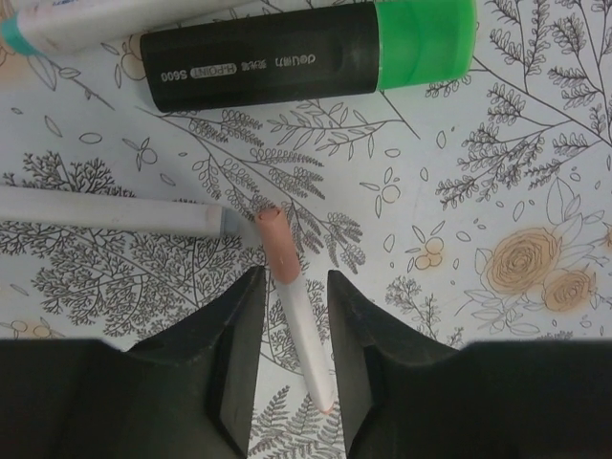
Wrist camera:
What is the depth value of the thin white pen @ (279,246)? (in metres) Tell me briefly.
The thin white pen @ (279,246) sits about 0.154 meters away.
What does the thin white pen @ (279,246) measure across? (in metres) Tell me briefly.
I'd put it at 0.012 meters.
